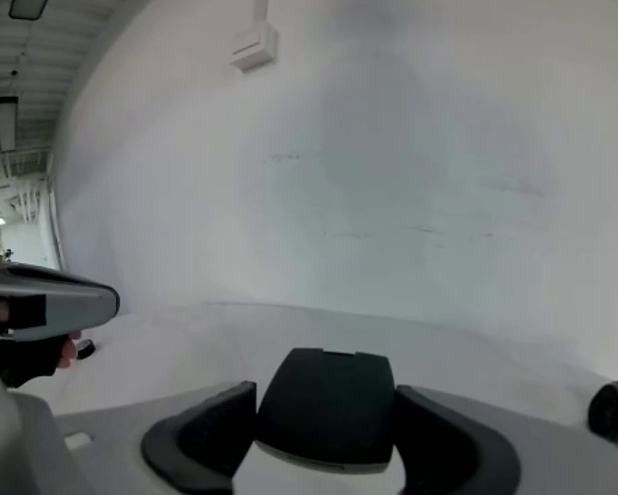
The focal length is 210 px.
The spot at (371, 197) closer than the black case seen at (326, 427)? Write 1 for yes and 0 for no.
0
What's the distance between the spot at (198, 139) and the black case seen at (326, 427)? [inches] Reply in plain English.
The black case seen at (326, 427) lies at a distance from the spot at (198, 139) of about 24.3 in.
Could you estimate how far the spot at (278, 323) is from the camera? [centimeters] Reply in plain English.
The spot at (278, 323) is at a depth of 37.8 cm.
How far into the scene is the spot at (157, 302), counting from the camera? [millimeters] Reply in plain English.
The spot at (157, 302) has a depth from the camera of 719 mm.
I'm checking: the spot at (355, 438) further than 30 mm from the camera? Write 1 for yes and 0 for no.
1
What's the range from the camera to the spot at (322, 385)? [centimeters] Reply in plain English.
The spot at (322, 385) has a depth from the camera of 9.8 cm.
